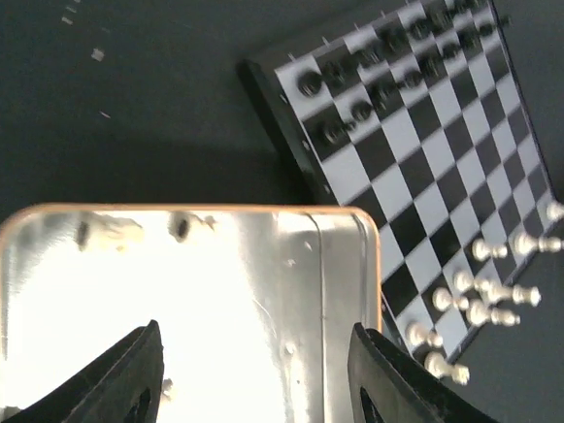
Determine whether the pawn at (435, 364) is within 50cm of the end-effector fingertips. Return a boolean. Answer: True
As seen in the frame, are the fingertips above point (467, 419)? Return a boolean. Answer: True
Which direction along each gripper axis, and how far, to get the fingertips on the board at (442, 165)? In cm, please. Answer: right by 14.7; down by 2.4; forward by 22.3
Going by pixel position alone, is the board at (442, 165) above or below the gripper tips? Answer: Above
